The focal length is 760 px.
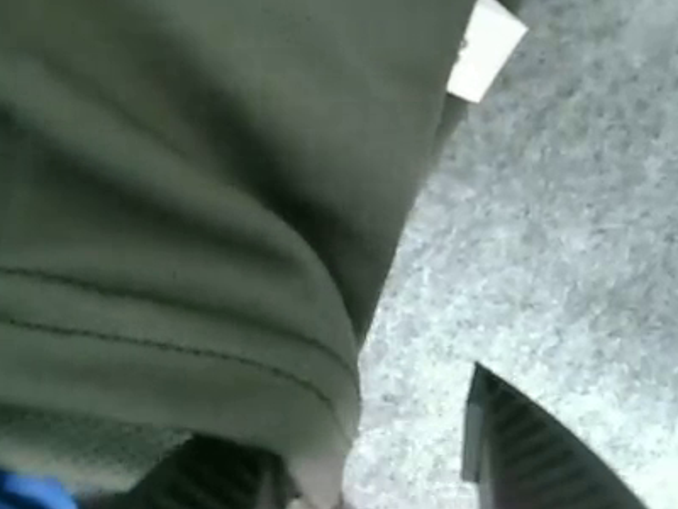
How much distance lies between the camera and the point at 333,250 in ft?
0.415

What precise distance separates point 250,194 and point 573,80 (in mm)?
65

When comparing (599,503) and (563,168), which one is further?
(563,168)

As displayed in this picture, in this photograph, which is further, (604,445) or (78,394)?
(604,445)

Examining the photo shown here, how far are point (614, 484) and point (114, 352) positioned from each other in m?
0.073

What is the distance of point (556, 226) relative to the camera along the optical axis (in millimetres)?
155

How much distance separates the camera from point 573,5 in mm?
134

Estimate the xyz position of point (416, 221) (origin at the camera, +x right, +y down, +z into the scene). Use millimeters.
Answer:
(15, -6, 145)

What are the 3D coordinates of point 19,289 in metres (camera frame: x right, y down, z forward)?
(-0.047, 0.005, 0.114)

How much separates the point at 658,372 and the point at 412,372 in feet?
0.214

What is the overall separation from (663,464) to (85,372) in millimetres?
153

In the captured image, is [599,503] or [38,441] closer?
[599,503]

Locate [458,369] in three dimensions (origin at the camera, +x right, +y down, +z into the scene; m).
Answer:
(0.026, 0.025, 0.165)

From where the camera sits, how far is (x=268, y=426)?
116 mm

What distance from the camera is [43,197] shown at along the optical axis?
0.113 meters

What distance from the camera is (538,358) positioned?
170mm

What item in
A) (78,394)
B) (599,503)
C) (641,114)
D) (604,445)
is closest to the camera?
(599,503)

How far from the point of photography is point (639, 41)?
0.462ft

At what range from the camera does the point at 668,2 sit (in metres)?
0.139

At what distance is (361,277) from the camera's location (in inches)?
5.14

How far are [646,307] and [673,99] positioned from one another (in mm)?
49

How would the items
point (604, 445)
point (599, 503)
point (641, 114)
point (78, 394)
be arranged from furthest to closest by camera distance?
1. point (604, 445)
2. point (641, 114)
3. point (78, 394)
4. point (599, 503)
